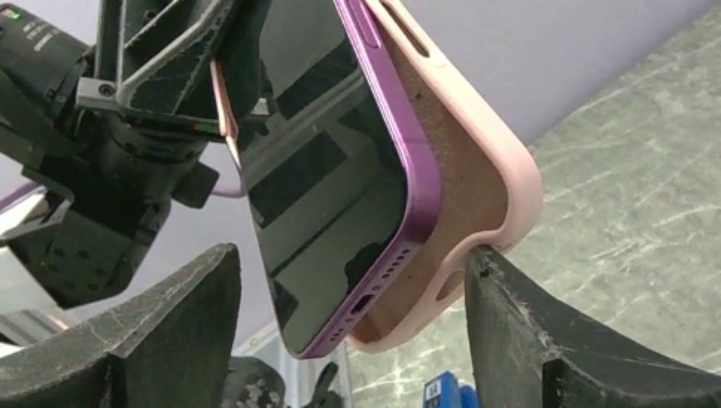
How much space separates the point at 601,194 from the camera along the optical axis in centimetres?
57.2

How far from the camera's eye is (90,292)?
1.227 feet

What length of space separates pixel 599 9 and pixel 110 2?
22.00 inches

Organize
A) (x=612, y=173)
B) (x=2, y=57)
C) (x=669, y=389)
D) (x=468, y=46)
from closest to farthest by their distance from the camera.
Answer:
(x=669, y=389), (x=2, y=57), (x=612, y=173), (x=468, y=46)

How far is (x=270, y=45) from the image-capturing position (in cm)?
17.6

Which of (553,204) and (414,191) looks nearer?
(414,191)

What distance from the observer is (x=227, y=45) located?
20.9 cm

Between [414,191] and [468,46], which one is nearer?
[414,191]

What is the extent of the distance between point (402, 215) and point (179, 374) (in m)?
0.046

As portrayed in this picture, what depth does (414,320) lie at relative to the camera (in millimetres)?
150

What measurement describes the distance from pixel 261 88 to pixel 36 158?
8.09 inches

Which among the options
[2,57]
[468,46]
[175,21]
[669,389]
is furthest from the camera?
[468,46]

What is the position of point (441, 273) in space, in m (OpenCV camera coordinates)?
(0.017, 0.015, 0.139)

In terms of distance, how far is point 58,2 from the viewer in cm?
64.5

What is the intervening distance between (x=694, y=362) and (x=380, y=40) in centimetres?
36.1

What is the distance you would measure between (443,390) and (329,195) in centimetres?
36.9

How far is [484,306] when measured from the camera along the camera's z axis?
4.67 inches

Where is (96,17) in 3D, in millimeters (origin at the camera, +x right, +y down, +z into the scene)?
(-267, -189, 652)

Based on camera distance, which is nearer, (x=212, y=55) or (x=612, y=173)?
(x=212, y=55)

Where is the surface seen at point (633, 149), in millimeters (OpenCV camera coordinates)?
(251, -50, 584)

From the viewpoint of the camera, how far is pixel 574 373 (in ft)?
0.240

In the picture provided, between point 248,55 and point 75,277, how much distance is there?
0.235 meters

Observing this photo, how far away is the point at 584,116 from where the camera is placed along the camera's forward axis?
0.676m
